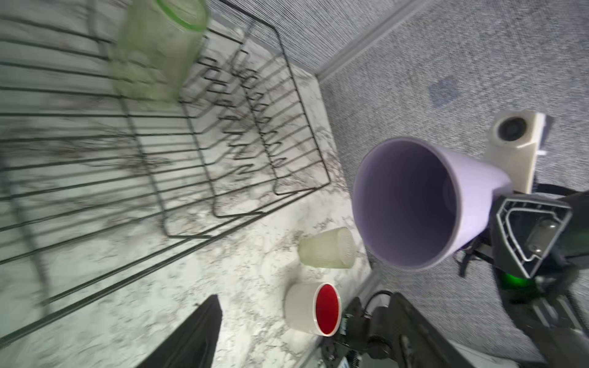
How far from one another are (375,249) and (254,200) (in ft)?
0.994

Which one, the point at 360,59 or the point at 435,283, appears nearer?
the point at 435,283

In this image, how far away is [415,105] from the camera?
2.153 ft

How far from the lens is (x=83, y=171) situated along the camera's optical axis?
0.243m

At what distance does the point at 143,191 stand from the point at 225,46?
0.362 metres

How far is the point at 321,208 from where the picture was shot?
0.594m

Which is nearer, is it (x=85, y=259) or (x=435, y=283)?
(x=85, y=259)

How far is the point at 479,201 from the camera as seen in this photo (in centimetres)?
13.2

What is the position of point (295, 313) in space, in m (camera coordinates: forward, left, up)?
(0.382, 0.014, -0.216)

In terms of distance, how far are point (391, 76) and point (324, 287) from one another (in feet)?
2.154

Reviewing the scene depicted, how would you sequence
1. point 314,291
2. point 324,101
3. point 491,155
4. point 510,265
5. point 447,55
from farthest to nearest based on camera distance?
point 324,101 > point 447,55 > point 314,291 > point 491,155 > point 510,265

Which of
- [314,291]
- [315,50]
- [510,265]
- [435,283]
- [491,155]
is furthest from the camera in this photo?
[315,50]

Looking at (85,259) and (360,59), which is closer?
(85,259)

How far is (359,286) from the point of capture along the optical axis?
0.644m

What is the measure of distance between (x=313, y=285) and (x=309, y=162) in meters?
0.323

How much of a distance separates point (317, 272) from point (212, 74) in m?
0.478

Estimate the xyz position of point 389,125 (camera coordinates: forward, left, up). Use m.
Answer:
(0.710, -0.298, 0.205)

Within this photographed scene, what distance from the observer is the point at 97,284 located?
229 mm

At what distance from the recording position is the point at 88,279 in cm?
22.6

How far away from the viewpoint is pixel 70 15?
10.70 inches

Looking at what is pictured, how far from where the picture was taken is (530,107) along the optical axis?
1.663ft

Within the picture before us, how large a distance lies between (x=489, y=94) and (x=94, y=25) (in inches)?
32.77

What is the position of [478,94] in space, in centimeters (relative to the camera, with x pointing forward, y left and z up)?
(56.4, -47.9, 24.3)
